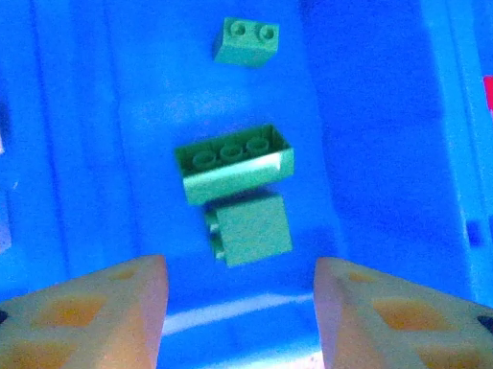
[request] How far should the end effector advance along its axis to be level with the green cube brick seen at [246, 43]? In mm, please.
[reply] 139 mm
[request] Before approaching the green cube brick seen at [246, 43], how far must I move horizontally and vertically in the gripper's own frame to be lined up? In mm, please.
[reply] right: 3 mm, then up: 27 mm
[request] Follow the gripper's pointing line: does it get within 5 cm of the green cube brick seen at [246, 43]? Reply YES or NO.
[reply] YES
